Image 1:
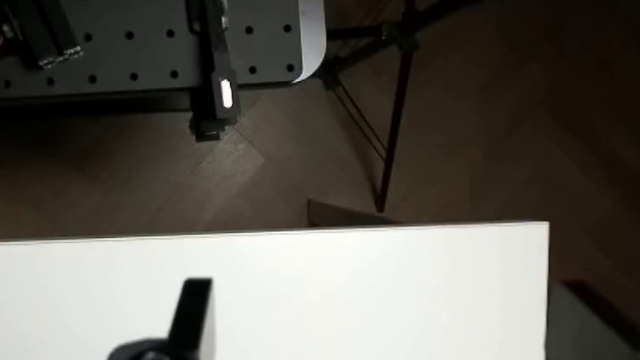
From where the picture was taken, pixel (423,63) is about 159 cm away.
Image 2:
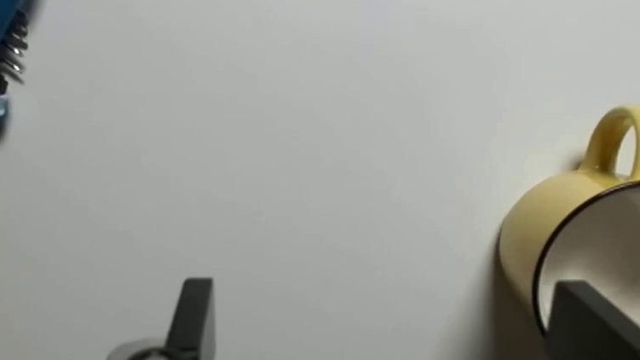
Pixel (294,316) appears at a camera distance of 38 cm.
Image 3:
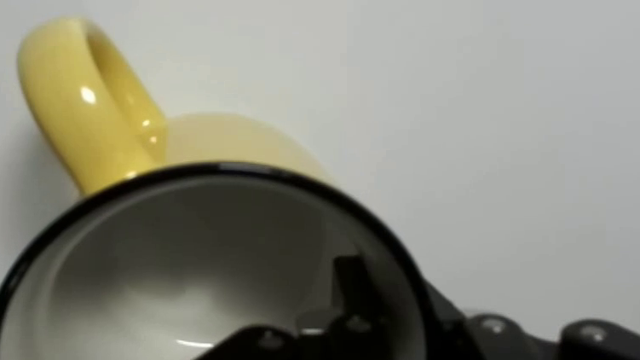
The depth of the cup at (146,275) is 19 cm.
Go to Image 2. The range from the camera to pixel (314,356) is 38 cm.
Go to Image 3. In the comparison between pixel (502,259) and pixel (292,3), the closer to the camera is pixel (292,3).
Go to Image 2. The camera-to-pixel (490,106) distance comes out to 36 cm.
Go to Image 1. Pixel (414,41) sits 120 cm from the camera.
